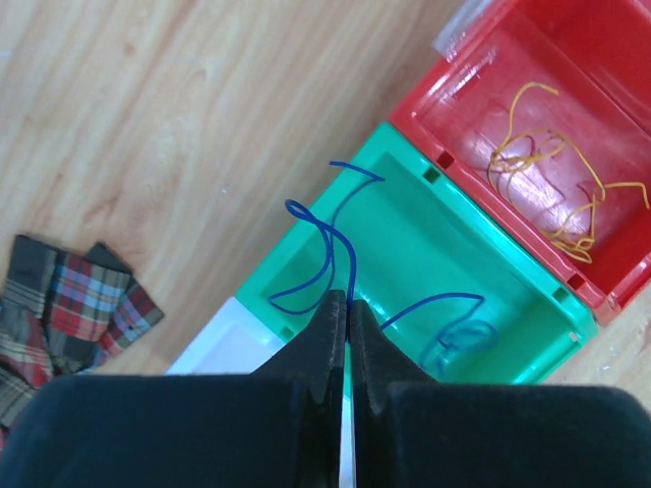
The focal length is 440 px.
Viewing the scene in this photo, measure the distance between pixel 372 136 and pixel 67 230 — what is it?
246 millimetres

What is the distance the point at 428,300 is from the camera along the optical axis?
298 mm

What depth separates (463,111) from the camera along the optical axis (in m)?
0.28

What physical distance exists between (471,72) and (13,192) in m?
0.33

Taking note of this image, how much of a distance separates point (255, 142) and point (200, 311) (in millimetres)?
129

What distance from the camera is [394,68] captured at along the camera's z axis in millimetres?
282

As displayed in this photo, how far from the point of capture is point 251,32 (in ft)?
0.95

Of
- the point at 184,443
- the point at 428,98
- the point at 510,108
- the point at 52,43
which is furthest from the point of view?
the point at 52,43

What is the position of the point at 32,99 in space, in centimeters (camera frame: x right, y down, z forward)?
(-20.6, -10.2, 31.8)

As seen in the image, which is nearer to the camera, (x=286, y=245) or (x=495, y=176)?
(x=286, y=245)

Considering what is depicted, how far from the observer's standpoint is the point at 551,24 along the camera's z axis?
0.24 m

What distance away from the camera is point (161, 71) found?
11.93 inches

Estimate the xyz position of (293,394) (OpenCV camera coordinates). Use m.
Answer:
(-0.003, 0.012, 0.036)

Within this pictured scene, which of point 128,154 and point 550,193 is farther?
point 128,154

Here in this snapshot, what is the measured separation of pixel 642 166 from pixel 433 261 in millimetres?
144

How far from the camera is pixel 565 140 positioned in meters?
0.27

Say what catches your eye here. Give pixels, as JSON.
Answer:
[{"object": "thin blue wire", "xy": [352, 262]}]

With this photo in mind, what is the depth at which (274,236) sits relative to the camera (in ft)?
1.02
